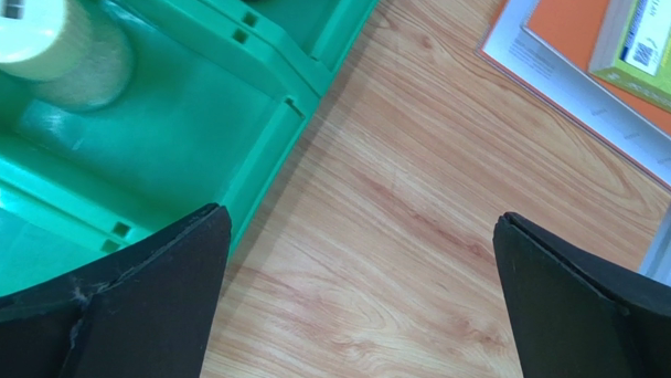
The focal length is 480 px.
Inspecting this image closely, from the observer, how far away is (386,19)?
33.7 centimetres

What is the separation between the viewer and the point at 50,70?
213 mm

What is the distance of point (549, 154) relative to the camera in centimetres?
37.0

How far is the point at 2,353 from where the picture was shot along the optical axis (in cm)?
6.1

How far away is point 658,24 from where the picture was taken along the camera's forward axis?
28.4 cm

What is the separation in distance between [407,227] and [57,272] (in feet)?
0.749

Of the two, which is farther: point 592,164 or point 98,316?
point 592,164

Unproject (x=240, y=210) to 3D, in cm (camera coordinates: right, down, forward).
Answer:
(-5.6, 1.2, 28.6)

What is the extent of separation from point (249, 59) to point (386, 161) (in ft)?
0.432

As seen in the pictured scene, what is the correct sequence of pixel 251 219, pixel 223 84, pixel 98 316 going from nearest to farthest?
pixel 98 316 < pixel 251 219 < pixel 223 84

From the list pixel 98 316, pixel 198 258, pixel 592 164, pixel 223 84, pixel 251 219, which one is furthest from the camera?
pixel 592 164

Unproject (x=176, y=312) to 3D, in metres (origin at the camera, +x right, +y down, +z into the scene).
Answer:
(-0.036, 0.028, 0.113)

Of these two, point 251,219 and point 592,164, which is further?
point 592,164

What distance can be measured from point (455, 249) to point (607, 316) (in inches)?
11.16

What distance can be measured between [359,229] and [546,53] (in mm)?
203

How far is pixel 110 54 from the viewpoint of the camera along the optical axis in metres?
0.275

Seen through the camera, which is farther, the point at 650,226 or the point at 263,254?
the point at 650,226

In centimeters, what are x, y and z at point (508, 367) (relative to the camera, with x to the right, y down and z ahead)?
(13.6, 14.0, 37.1)

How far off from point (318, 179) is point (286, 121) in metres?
0.061

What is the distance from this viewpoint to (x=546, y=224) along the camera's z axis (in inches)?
14.66

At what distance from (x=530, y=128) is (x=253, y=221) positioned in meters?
0.224

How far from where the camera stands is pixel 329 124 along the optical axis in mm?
332

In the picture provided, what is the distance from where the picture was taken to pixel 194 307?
124mm
